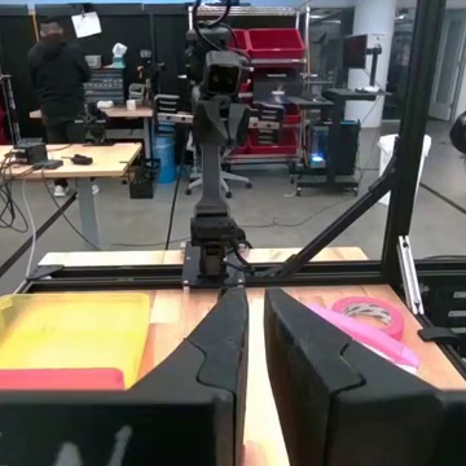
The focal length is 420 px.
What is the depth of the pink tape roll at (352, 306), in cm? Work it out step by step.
True size ≈ 11.5 cm
Edge pixels: (342, 297), (402, 325)
Apparent size = sqrt((402 - 342)^2 + (325 - 297)^2) = 66 px
Distance = focal length * true size / apparent size = 420 * 11.5 / 66 = 73.2 cm
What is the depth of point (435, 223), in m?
3.286
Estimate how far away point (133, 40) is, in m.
3.966
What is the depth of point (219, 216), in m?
0.805
